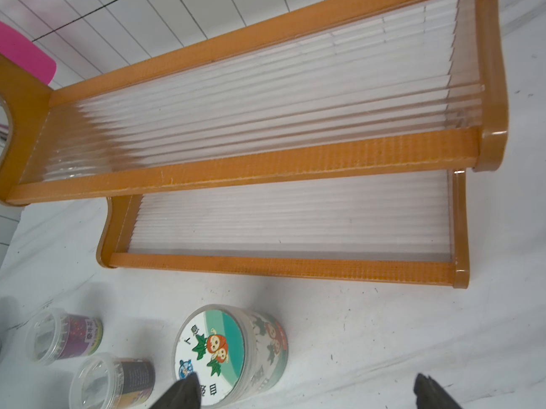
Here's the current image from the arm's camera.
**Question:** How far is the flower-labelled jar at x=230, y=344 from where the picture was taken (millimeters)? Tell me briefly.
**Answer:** The flower-labelled jar at x=230, y=344 lies at roughly 249 millimeters from the camera.

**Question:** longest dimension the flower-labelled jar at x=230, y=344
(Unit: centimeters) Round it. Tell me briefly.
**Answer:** The longest measurement of the flower-labelled jar at x=230, y=344 is around 11 centimeters.

